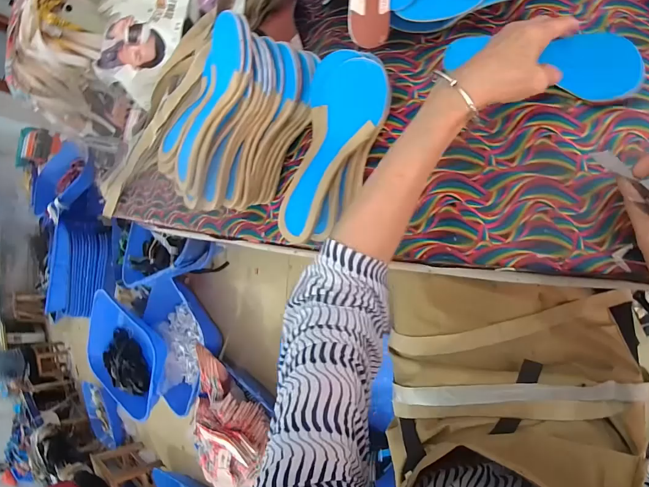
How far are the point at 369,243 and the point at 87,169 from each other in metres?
2.219

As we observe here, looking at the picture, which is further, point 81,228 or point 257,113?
point 81,228

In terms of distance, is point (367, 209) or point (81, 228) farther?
point (81, 228)

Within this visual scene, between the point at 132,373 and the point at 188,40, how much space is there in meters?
1.553

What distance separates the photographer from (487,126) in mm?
365

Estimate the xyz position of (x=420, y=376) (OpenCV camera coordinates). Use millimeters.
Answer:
(120, 178, 466)

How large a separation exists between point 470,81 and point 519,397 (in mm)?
357

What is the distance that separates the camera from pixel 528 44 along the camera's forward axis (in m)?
0.247

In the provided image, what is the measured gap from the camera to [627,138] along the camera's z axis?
0.279 metres

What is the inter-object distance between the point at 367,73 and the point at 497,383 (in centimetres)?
39.6

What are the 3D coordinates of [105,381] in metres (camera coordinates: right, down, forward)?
(-1.174, 0.707, 1.618)

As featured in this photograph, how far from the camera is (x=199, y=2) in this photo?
0.604 meters

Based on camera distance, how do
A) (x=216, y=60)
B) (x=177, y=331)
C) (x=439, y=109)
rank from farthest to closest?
(x=177, y=331) > (x=216, y=60) > (x=439, y=109)

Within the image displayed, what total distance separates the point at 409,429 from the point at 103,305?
1.703 meters

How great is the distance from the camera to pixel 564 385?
0.363 meters

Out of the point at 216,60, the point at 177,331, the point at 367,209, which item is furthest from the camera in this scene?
the point at 177,331

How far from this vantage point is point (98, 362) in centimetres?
163.7

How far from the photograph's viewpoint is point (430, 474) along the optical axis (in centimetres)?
27.1

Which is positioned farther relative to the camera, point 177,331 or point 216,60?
point 177,331

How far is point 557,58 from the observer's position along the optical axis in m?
0.311

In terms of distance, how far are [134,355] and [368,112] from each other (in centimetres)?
172.1

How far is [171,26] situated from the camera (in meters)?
0.594

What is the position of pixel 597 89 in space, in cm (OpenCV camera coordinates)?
(27.5, -16.0, 28.9)
